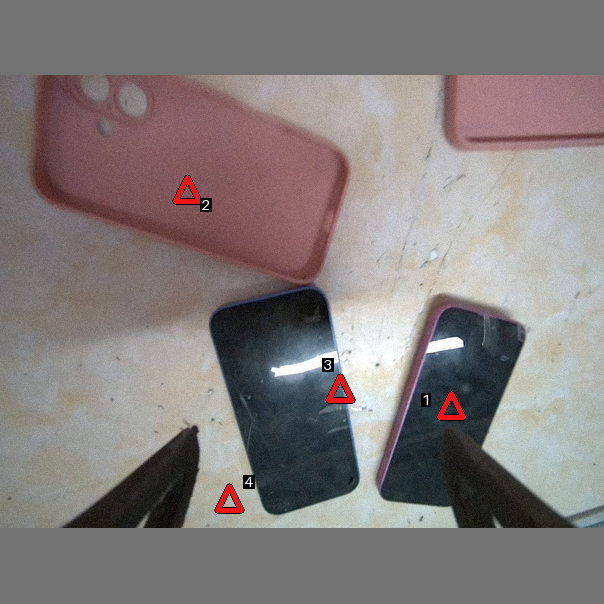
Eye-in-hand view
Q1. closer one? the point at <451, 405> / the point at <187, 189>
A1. the point at <187, 189>

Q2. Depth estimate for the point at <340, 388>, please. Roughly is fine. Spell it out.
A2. one hundred seventy millimetres

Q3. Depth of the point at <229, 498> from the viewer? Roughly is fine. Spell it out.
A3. one hundred ninety millimetres

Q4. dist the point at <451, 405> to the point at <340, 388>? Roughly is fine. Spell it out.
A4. eighty-three millimetres

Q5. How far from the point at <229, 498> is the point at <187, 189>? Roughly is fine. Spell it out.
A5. one hundred ninety-seven millimetres

